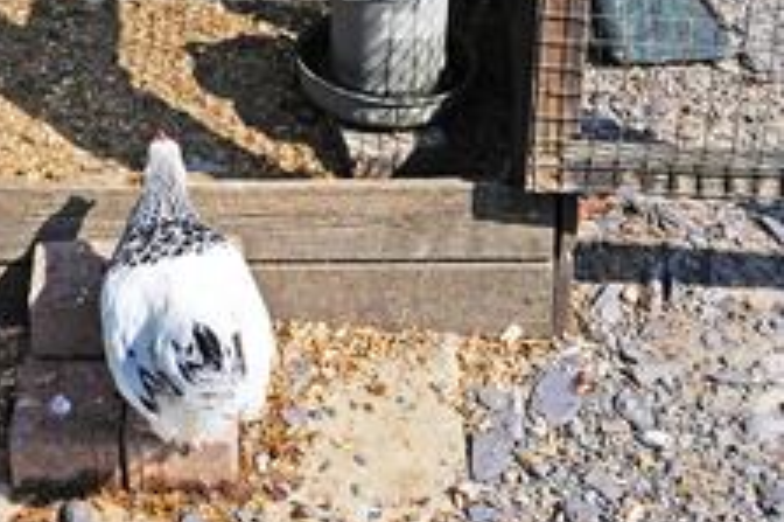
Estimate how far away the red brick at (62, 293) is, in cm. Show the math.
Edge pixels: (69, 241), (62, 360)
True size ≈ 23.0 cm
Size in pixels = √((69 − 62)² + (360 − 241)²) = 119 px
Focal length ≈ 1960 px
Depth = focal length × true size ÷ size in pixels = 1960 × 23.0 ÷ 119 = 378.8 cm
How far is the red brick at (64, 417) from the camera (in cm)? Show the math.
Edge pixels: (64, 360), (64, 491)
True size ≈ 24.3 cm
Size in pixels = 491 − 360 = 131 px
Depth = focal length × true size ÷ size in pixels = 1960 × 24.3 ÷ 131 = 363.6 cm
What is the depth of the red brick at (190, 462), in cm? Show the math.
Edge pixels: (123, 451), (240, 451)
True size ≈ 21.5 cm
Size in pixels = 240 − 123 = 117 px
Depth = focal length × true size ÷ size in pixels = 1960 × 21.5 ÷ 117 = 360.2 cm
